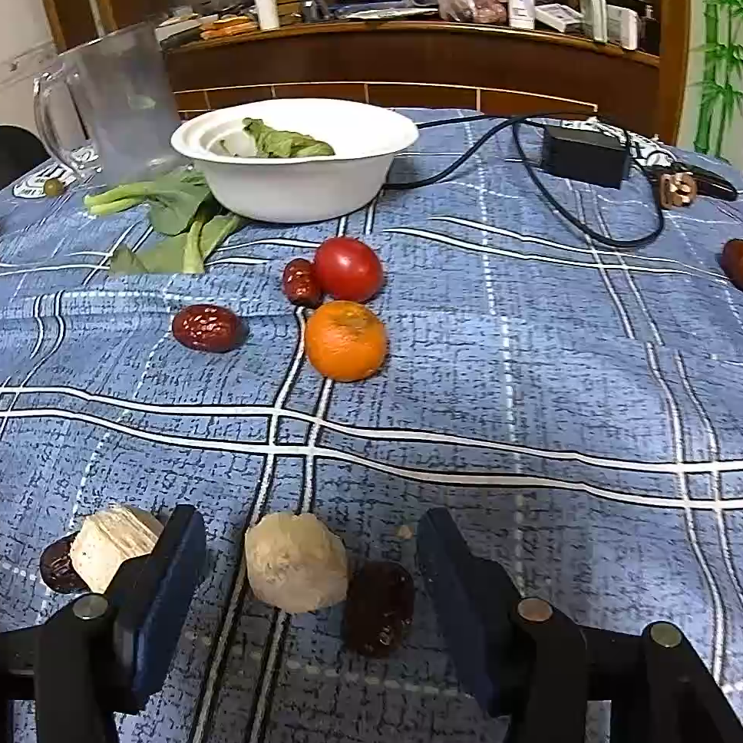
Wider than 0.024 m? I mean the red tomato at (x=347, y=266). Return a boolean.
true
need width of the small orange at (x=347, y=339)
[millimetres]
31
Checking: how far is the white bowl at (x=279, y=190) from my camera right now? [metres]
0.240
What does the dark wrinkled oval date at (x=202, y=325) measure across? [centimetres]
2.1
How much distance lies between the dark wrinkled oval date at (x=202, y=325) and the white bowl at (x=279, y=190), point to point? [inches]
3.7
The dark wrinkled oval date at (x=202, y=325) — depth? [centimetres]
20.0
